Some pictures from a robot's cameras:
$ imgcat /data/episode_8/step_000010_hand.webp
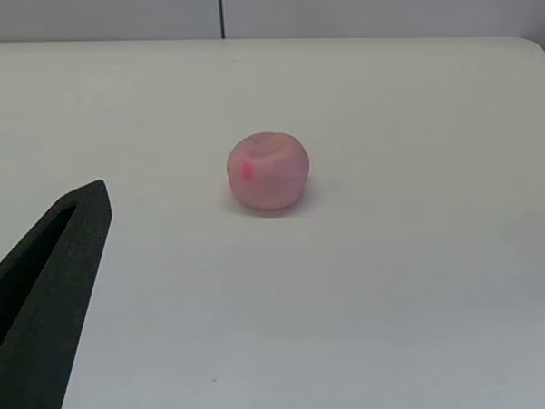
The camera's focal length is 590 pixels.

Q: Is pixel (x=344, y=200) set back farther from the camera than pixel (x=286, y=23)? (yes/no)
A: no
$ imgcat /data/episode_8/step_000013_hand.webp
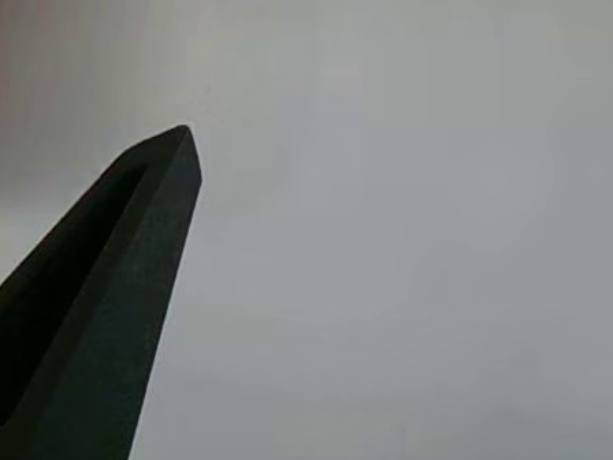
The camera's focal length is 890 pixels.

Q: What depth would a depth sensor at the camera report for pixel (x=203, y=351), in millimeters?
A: 296
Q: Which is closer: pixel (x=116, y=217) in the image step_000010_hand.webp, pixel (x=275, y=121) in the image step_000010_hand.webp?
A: pixel (x=116, y=217) in the image step_000010_hand.webp
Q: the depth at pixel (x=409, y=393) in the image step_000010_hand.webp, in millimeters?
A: 309
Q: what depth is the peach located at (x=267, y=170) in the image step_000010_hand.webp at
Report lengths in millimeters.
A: 403
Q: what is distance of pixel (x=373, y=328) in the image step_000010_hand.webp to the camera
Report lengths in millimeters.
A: 345
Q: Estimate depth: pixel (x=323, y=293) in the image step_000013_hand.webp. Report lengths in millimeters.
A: 293
